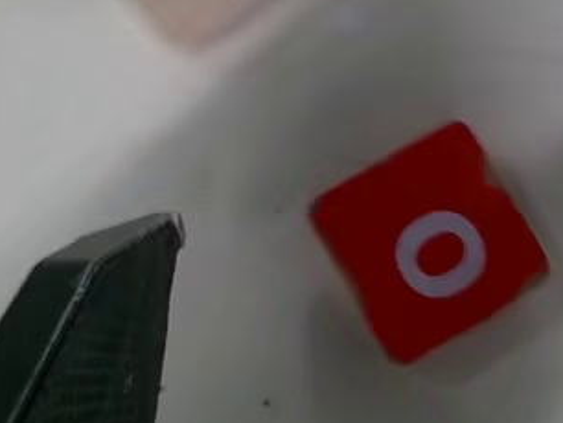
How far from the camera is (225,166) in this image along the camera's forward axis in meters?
0.14

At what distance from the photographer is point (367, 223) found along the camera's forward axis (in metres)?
0.12

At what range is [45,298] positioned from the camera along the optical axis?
7.3 cm

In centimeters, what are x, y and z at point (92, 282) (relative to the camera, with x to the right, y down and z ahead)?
(-1.9, 0.7, 7.5)

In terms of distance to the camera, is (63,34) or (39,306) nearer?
(39,306)

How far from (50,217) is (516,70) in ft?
0.31

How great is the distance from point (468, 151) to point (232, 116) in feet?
0.15

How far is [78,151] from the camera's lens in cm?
14.4

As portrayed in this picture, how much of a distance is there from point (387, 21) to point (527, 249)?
5.3 centimetres

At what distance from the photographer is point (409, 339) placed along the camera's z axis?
4.70 inches

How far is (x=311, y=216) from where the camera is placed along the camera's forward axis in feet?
0.43

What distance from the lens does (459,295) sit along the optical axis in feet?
0.39

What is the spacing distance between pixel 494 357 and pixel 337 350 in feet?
0.09

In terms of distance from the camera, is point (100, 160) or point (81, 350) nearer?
point (81, 350)

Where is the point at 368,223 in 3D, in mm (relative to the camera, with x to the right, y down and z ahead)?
(15, 2, 124)

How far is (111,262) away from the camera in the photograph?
80 millimetres

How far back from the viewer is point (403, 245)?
12.2 cm

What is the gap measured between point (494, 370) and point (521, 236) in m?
0.03

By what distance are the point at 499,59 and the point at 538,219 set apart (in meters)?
0.03

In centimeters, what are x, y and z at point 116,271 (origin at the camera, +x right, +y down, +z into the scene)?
(-1.8, 0.6, 8.1)

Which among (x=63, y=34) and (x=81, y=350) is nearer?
(x=81, y=350)
